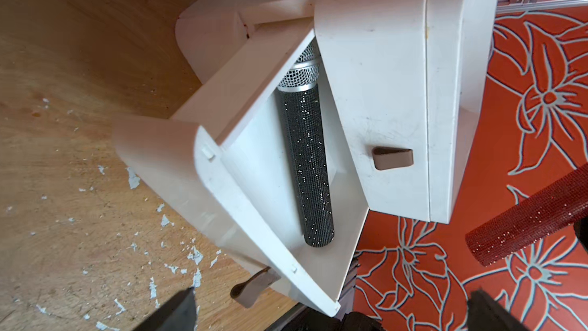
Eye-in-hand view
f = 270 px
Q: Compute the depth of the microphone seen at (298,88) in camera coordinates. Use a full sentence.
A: The microphone seen at (298,88) lies at roughly 23.6 centimeters from the camera.
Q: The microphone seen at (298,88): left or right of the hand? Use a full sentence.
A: Horizontally, the microphone seen at (298,88) is offset from the gripper to the left.
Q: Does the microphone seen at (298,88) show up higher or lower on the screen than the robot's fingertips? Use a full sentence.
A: In the camera image, the microphone seen at (298,88) appears higher than the robot's fingertips.
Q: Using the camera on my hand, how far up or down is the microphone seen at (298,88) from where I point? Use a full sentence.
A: In the gripper's frame, the microphone seen at (298,88) sits relative to its pointing line, up or down, at 2.7 centimeters up.
